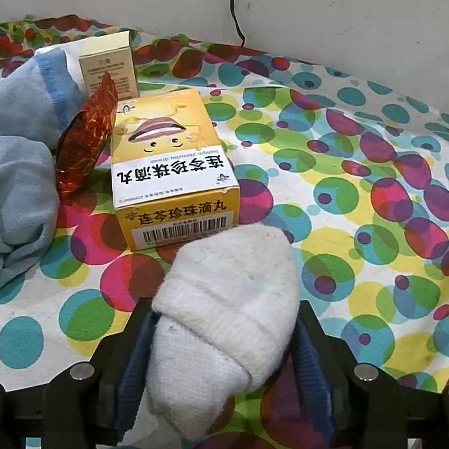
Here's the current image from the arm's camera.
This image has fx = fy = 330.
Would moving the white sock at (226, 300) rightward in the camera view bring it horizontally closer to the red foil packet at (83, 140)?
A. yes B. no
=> B
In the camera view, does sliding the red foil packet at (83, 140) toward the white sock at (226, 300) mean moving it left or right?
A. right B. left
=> A
